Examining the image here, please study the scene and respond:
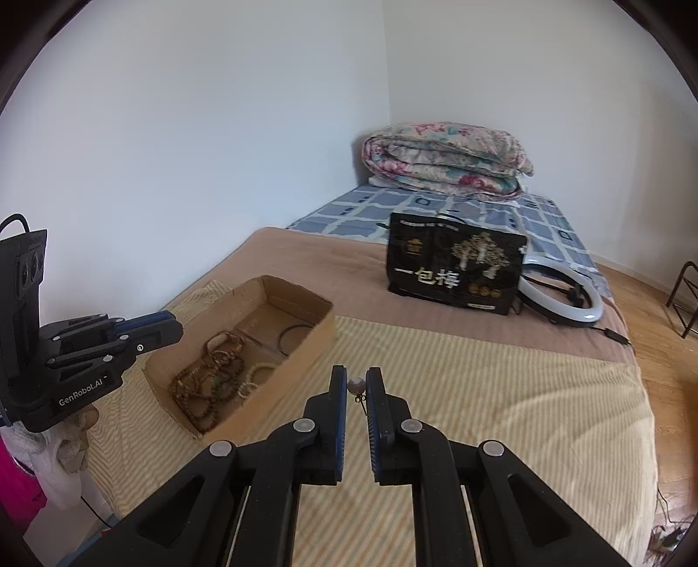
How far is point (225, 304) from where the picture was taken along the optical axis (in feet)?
1.32

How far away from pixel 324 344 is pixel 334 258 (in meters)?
0.28

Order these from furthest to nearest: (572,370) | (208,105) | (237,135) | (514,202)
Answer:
1. (514,202)
2. (237,135)
3. (208,105)
4. (572,370)

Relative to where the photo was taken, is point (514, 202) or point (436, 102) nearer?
point (514, 202)

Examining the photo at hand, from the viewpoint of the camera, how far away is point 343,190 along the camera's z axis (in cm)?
110.9

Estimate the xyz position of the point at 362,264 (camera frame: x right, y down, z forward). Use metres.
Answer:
(0.025, -0.083, 0.575)

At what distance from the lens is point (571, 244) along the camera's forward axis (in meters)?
0.70

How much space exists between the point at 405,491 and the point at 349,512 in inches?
2.40

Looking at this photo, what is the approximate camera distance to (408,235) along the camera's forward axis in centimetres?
43.1

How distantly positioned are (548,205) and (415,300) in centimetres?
117.1

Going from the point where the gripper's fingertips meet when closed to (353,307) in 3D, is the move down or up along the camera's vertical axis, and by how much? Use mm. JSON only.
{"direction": "up", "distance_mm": 29}

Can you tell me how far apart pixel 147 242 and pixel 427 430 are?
1.978 feet

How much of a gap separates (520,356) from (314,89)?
1.00 m

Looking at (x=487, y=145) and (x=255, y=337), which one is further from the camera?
(x=487, y=145)

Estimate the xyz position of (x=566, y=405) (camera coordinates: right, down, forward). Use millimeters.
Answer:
(298, 142, 261)

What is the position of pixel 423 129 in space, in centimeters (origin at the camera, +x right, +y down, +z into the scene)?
(30.1, -72.0, 91.9)

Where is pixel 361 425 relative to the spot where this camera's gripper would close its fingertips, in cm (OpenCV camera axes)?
(1.2, 10.5, 16.1)

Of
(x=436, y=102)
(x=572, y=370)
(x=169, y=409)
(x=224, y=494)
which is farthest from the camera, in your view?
(x=436, y=102)

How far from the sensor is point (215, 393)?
0.32 m

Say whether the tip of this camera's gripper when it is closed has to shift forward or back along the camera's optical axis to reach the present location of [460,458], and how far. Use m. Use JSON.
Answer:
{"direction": "back", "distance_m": 0.068}

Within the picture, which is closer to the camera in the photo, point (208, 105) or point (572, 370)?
point (572, 370)

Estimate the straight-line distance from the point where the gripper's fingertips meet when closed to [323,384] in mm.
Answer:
226

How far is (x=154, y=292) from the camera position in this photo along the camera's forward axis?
48.1 cm

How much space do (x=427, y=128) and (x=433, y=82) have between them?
56.4 cm

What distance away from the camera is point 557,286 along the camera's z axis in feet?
1.52

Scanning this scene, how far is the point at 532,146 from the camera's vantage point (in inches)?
41.18

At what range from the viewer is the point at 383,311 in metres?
0.45
